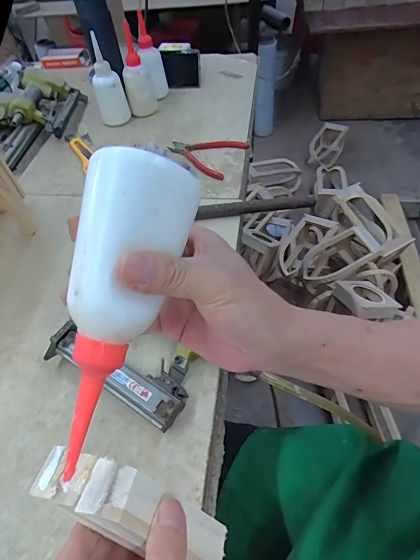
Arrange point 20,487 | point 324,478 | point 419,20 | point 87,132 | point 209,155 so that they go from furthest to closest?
point 419,20 > point 87,132 > point 209,155 > point 324,478 > point 20,487

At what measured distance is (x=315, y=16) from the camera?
1749 millimetres

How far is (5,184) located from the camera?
512 millimetres

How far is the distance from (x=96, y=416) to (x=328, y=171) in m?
1.538

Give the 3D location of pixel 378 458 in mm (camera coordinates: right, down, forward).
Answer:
(188, 199, 406)

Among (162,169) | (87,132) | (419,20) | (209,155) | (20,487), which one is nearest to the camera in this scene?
(162,169)

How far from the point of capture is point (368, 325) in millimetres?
261

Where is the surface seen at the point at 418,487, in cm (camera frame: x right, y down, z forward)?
(22.1, 22.0, 38.6)

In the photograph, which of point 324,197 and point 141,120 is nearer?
point 141,120

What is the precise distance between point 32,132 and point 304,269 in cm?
77.7

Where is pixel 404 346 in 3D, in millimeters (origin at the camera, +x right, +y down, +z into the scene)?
(142, 48, 266)

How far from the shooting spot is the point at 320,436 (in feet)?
1.554

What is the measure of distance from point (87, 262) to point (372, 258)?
1.060 metres

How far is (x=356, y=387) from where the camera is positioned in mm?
262

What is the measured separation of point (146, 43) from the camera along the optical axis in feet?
2.579

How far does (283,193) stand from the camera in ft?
4.855

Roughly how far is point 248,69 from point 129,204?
90.3 centimetres

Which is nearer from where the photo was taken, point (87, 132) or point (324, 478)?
point (324, 478)

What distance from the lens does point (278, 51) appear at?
191.8 cm

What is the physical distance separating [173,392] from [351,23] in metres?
1.839

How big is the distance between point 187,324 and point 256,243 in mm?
952

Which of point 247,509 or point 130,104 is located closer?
point 247,509

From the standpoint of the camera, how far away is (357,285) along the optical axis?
97.1 centimetres
